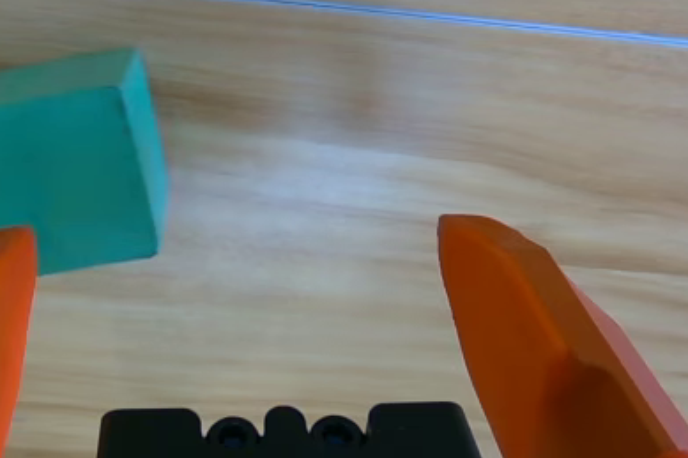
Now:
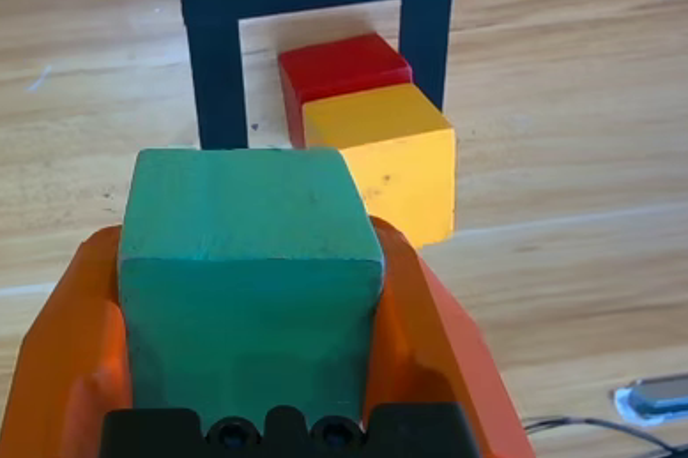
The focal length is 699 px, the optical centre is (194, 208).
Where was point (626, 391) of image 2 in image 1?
out of view
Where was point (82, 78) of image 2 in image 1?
out of view
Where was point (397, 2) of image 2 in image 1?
out of view
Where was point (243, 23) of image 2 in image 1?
out of view
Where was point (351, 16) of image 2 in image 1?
out of view
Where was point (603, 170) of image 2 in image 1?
out of view
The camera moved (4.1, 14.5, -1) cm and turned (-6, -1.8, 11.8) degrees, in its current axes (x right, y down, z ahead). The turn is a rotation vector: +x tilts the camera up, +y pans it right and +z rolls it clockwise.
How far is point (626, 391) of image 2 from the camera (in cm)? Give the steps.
Same point in image 1: out of view, so can't triangulate
Estimated depth: about 38.0 cm
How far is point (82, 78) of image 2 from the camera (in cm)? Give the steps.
Same point in image 1: out of view, so can't triangulate
Estimated depth: about 27.1 cm
